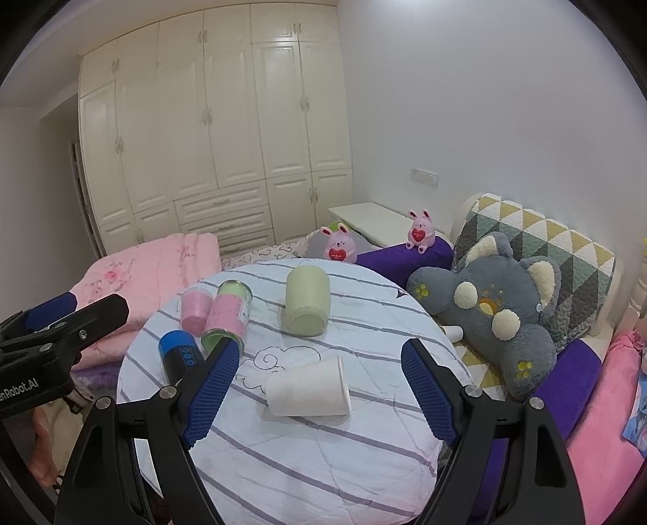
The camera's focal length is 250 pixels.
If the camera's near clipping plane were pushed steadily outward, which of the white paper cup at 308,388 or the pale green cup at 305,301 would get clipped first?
The white paper cup.
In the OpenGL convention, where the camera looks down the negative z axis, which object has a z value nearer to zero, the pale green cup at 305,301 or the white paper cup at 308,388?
The white paper cup.
